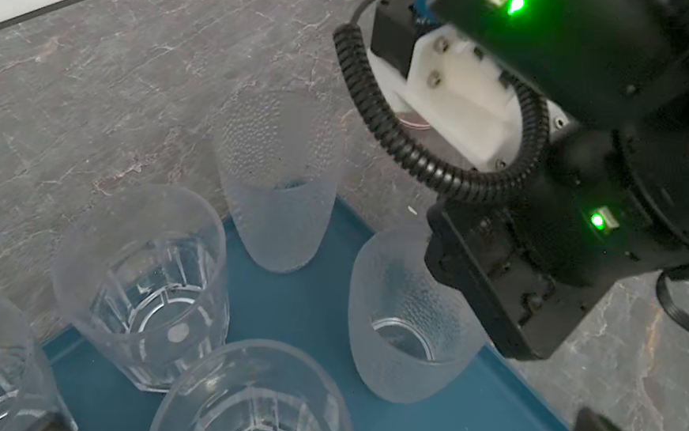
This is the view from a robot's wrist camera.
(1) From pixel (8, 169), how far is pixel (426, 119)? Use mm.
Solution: roughly 341 millimetres
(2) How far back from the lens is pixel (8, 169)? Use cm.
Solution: roughly 40.1 centimetres
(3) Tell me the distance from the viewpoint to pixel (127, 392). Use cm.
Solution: roughly 32.4 centimetres
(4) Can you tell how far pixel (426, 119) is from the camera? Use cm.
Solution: roughly 23.3 centimetres
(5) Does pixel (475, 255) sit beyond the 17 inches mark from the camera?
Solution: no
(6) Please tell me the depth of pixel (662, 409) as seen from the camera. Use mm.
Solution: roughly 348 millimetres
